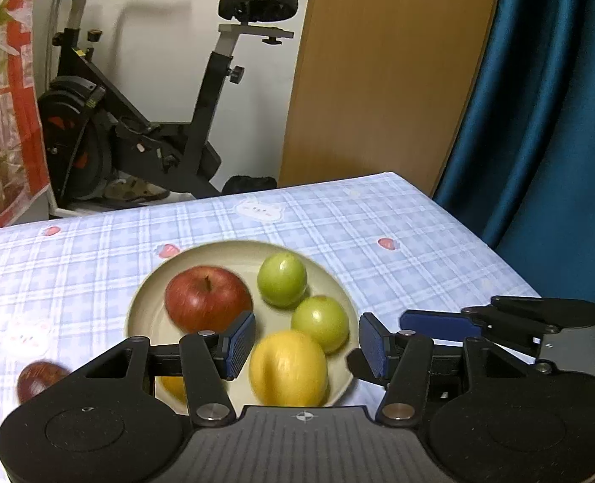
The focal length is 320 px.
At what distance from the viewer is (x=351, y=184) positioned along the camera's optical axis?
1.698 feet

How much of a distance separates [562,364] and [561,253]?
14.97 inches

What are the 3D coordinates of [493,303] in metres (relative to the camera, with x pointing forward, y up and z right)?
(0.175, -0.041, 0.128)

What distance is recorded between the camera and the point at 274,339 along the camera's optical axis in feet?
0.665

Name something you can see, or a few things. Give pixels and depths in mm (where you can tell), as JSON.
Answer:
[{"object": "blurred reddish fruit", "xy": [37, 378]}, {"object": "yellow fruit", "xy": [288, 368], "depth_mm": 189}, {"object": "checked tablecloth", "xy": [353, 221], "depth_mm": 425}, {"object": "red apple", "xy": [205, 296], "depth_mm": 216}, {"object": "cream plate", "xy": [142, 296], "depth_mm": 248}]

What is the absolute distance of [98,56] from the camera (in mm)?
938

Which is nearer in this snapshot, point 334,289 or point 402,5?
point 334,289

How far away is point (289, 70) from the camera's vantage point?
1.019 metres

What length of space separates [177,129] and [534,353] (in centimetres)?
102.7

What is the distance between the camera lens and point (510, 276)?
38.0 cm

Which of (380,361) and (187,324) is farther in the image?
(187,324)

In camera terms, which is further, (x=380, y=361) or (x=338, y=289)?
(x=338, y=289)

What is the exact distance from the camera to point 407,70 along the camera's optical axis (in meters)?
0.454

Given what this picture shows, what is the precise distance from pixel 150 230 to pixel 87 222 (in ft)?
0.320

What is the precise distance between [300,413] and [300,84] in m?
0.530

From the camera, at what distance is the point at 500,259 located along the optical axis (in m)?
0.416

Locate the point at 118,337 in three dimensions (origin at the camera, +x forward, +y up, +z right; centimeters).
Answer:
(23.7, -8.4, -15.9)

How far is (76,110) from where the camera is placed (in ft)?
2.605
